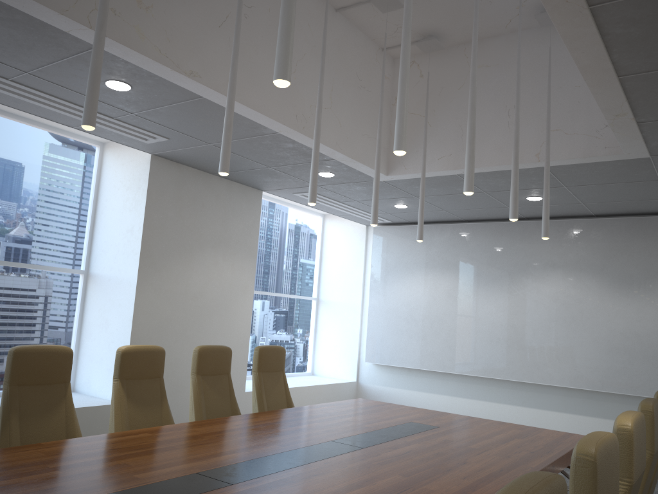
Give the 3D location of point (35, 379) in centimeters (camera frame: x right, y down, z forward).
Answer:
(-195, 88, 380)

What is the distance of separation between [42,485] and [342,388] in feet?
25.6

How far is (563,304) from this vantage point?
27.7 ft

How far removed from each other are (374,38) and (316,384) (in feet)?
18.2

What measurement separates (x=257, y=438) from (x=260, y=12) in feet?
11.9

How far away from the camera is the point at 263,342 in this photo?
9.93 m

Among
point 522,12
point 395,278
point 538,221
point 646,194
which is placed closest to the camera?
point 522,12

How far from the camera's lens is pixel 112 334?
22.1ft

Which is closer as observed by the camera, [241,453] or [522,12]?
[241,453]

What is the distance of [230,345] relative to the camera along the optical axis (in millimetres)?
7818

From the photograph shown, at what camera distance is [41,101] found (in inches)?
208

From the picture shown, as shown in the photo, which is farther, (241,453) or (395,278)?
(395,278)

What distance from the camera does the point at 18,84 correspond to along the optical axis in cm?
483

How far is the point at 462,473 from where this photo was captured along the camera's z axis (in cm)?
328

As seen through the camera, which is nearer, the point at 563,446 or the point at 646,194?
the point at 563,446

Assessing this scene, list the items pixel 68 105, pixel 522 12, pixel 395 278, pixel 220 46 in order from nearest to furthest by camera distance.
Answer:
pixel 220 46 < pixel 68 105 < pixel 522 12 < pixel 395 278

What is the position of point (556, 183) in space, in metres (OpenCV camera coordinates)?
(2.72, -0.75, 6.80)

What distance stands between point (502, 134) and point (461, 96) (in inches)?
28.1

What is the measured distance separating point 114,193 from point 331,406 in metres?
3.85

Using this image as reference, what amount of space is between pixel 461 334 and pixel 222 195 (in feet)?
14.6

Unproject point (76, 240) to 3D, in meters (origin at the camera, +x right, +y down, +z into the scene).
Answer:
(-3.15, -0.08, 7.09)

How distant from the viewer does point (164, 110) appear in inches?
207

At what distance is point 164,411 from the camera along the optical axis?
4561 millimetres
